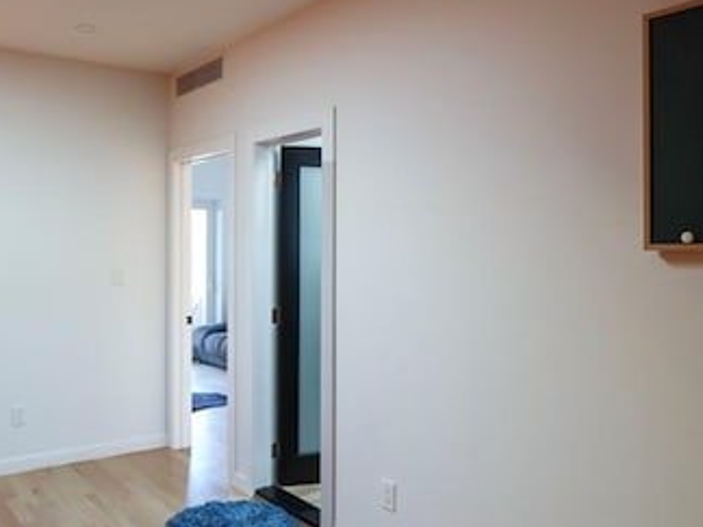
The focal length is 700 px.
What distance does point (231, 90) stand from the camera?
13.2ft

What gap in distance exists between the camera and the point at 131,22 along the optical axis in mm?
3540

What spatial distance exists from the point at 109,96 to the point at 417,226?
259 centimetres

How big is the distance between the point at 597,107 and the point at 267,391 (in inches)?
94.6

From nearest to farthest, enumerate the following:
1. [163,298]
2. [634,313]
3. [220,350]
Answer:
1. [634,313]
2. [163,298]
3. [220,350]

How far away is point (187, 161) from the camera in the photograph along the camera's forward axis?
4.57 metres

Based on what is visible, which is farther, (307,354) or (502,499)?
(307,354)

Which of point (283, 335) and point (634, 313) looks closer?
point (634, 313)

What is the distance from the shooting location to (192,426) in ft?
17.2

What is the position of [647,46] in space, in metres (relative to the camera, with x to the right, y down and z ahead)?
(0.83, -0.62, 2.11)

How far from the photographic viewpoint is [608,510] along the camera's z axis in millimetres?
2273

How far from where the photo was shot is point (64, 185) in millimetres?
4231

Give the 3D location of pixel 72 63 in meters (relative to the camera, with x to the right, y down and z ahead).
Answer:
(-1.78, -1.27, 4.26)

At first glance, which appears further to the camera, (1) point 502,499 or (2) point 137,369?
(2) point 137,369

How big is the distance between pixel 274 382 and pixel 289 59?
177 cm

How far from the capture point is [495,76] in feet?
8.45

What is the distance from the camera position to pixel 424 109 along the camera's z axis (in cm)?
284

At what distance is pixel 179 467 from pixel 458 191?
270cm

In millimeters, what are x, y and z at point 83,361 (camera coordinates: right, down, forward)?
(-1740, 633, 4342)

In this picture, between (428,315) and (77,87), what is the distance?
9.32 ft

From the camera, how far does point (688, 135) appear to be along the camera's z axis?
6.63ft

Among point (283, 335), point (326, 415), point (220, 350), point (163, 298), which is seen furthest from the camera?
point (220, 350)

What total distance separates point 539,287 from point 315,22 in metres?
1.75
